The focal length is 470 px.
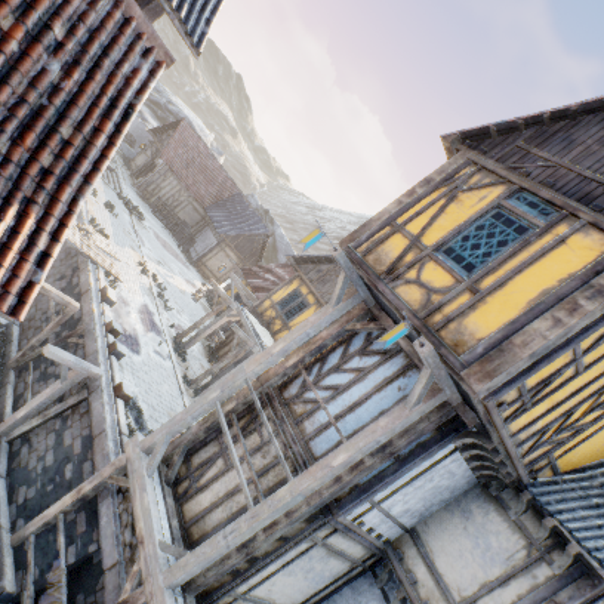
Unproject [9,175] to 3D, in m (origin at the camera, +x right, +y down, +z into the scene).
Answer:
(-2.97, -1.28, 4.49)

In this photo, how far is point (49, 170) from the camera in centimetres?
486

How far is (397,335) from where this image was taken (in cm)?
669

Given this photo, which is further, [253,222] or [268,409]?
[253,222]

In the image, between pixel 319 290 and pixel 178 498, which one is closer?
pixel 178 498

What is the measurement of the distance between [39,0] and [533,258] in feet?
23.5

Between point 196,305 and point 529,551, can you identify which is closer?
point 529,551

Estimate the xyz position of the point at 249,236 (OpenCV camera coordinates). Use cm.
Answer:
(-399, -490, 3443)

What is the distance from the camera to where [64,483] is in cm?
1083

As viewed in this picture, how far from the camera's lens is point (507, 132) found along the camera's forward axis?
9201 mm

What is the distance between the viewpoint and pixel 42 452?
11647 mm

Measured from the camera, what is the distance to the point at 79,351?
1381 cm

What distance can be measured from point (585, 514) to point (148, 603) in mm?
7715

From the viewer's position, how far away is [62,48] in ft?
15.5

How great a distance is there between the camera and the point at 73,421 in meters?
12.0

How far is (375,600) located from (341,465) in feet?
13.9

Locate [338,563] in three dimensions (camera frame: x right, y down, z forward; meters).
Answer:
(0.66, 5.15, 9.82)

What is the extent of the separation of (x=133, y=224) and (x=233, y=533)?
21.5 meters

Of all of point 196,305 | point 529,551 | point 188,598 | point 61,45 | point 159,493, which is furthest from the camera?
point 196,305

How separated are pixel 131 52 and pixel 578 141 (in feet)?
24.2

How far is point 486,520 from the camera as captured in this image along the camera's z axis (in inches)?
380

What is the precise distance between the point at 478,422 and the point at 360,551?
376 centimetres

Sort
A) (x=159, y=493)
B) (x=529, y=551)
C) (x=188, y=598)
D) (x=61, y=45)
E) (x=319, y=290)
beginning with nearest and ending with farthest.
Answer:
(x=61, y=45), (x=188, y=598), (x=529, y=551), (x=159, y=493), (x=319, y=290)
